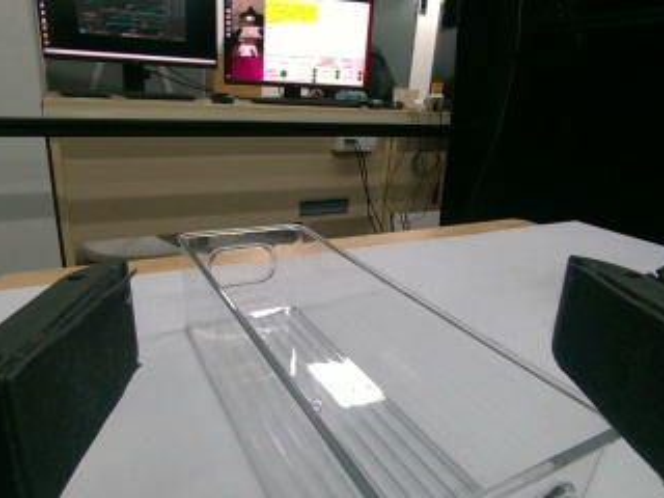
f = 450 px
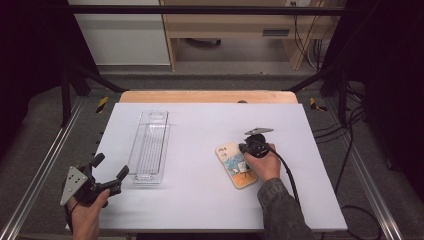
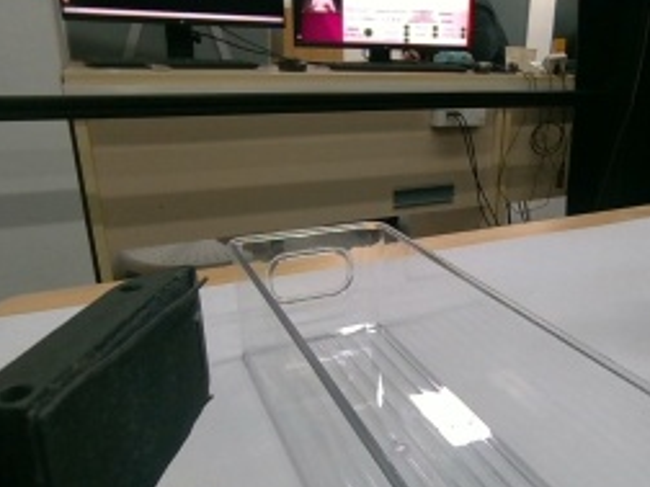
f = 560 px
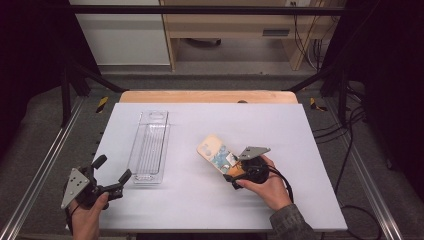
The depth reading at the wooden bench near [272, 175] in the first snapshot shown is 1.60 m.
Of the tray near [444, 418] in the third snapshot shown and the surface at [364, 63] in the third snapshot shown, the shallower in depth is the tray near [444, 418] in the third snapshot shown.
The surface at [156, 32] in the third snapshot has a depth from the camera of 2.02 m.
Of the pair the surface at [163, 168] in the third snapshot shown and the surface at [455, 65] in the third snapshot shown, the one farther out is the surface at [455, 65] in the third snapshot shown.
